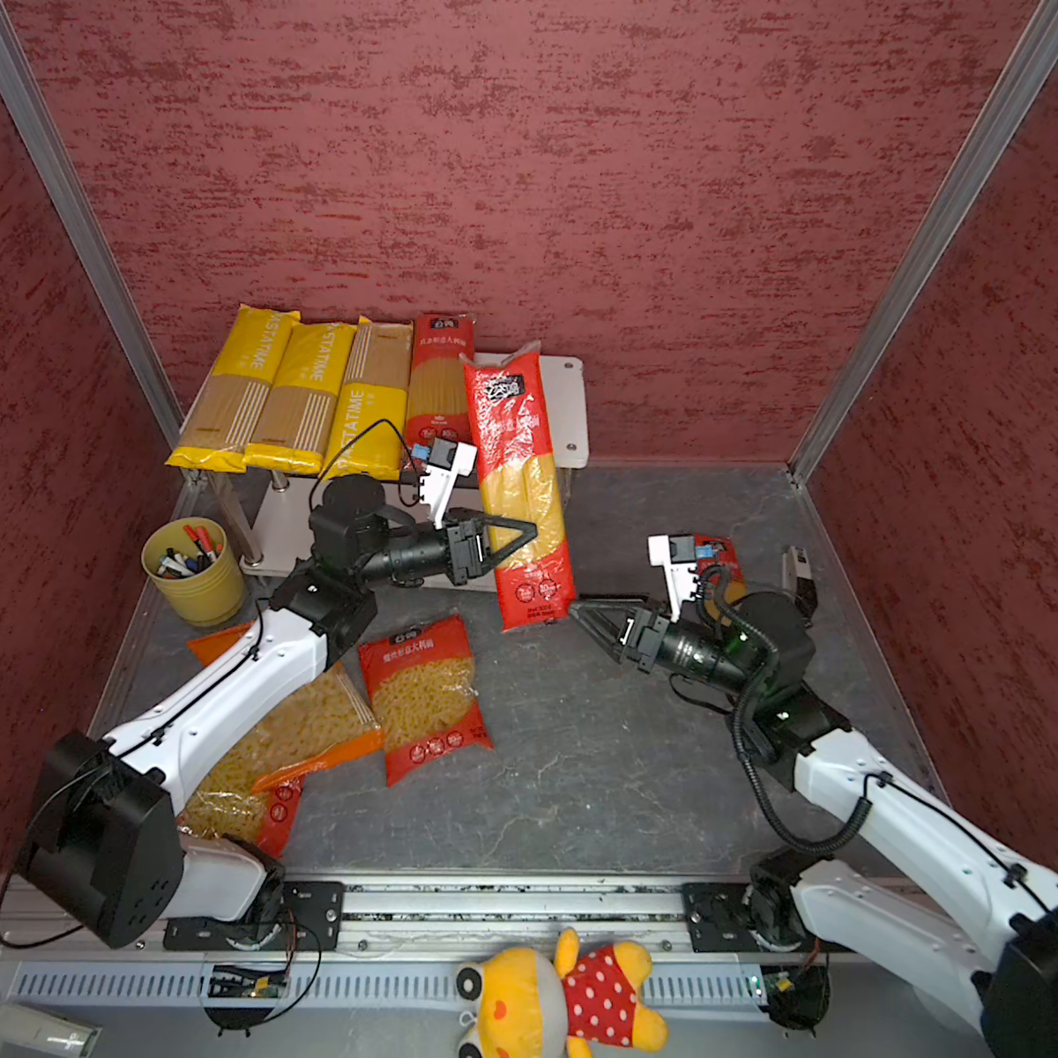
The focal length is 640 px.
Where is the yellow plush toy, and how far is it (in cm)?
(532, 999), 64.2 cm
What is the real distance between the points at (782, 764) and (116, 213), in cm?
107.0
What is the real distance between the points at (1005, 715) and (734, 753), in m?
0.47
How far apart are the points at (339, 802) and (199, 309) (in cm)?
76.8
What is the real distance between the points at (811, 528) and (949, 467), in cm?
31.3
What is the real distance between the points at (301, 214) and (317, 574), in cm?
55.5
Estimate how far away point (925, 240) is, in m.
0.90
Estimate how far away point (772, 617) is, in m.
0.58
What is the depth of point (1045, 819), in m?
0.75
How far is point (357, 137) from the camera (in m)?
0.81
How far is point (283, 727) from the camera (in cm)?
86.7
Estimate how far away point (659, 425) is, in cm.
119.3
